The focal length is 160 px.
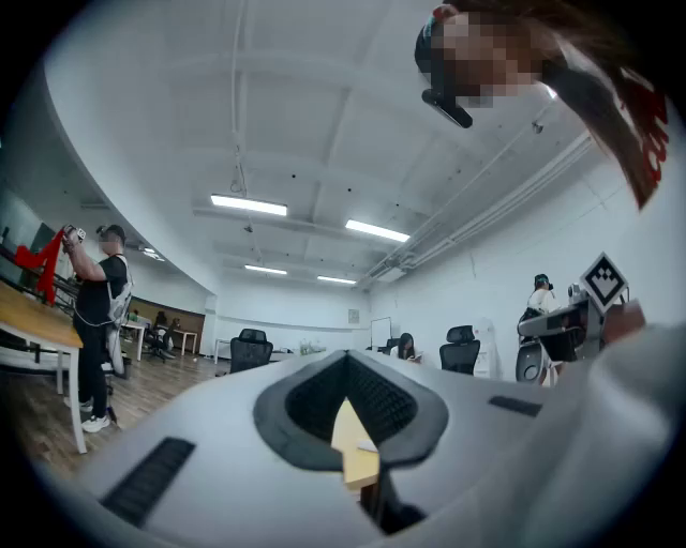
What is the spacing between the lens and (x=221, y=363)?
3.625 metres

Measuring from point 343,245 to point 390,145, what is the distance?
103.93 inches

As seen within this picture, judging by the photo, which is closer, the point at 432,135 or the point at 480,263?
the point at 432,135

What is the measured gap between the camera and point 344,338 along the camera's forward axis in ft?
18.595

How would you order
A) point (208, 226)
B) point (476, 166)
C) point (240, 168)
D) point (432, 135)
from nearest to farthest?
point (240, 168)
point (432, 135)
point (476, 166)
point (208, 226)

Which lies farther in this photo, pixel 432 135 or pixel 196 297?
pixel 196 297

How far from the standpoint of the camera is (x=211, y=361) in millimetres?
3597

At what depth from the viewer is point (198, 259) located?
11.010ft

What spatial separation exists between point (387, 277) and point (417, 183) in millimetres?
2695

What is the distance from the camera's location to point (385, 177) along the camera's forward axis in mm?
2583

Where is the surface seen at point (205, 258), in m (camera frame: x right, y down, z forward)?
(-3.824, -0.419, 3.664)

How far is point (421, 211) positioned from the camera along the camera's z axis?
10.268 feet

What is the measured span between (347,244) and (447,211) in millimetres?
2507

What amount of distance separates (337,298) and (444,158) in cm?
521.0

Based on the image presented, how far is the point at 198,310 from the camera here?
4.147 metres

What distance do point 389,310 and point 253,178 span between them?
4968 millimetres

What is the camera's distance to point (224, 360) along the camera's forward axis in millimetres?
4030

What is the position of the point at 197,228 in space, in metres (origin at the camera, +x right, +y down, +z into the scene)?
(-3.580, -1.111, 3.099)

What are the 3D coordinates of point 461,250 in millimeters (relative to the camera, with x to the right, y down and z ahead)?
(2439, -471, 2912)

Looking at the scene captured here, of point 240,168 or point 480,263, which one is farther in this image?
point 480,263

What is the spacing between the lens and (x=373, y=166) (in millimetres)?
2415

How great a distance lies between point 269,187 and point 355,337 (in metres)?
5.401

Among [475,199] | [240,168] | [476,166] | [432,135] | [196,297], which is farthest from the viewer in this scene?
[196,297]
